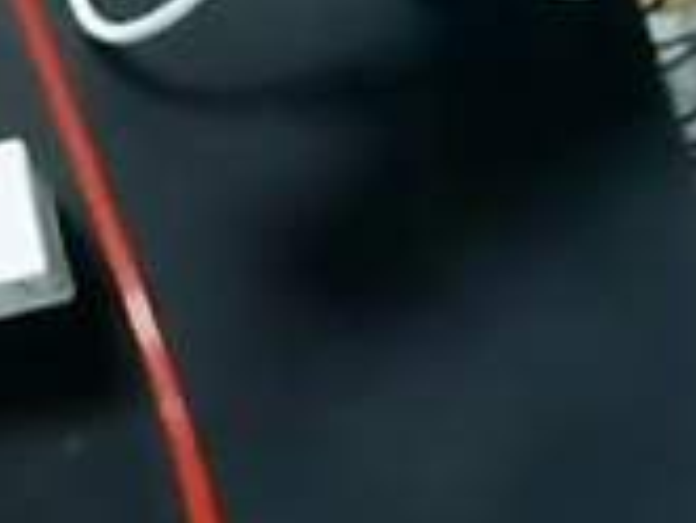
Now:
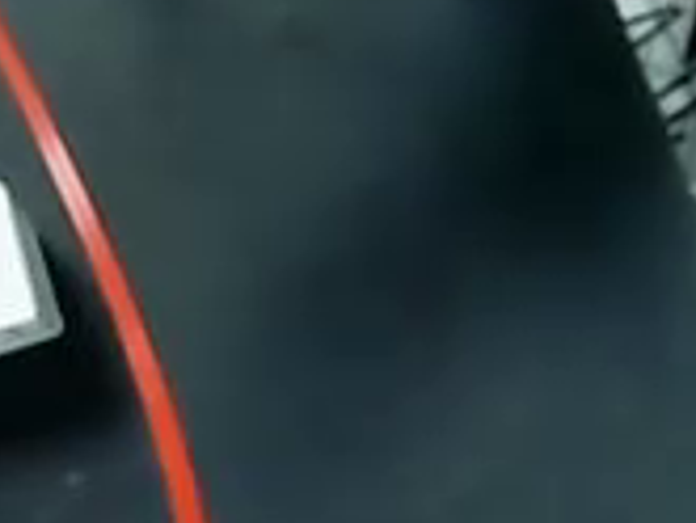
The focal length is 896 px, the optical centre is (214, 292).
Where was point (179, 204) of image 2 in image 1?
[198, 180]
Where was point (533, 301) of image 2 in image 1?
[545, 301]
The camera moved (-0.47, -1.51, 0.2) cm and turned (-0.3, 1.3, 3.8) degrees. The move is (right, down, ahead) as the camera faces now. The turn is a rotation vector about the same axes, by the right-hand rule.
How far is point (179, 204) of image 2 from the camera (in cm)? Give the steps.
Same point in image 1: (198, 180)
Lens distortion: small
Corrected for the turn = (198, 180) rotated by (0.3, -1.3, -3.8) degrees = (170, 177)
Disparity in y = 177 - 204 = -27 px
Pixels from centre = 177 - 292 = -115 px
Depth = (focal length * move down - pixels from centre * move ahead) / disparity = (896 * (-1.51) - (-115) * 0.2) / (-27) = (-1352.96 - (-23)) / (-27) = -1329.96 / (-27) = 49.3 cm
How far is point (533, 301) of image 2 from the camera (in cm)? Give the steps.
Same point in image 1: (545, 301)
Lens distortion: too large to triangulate
Depth by eye ~ 50.1 cm
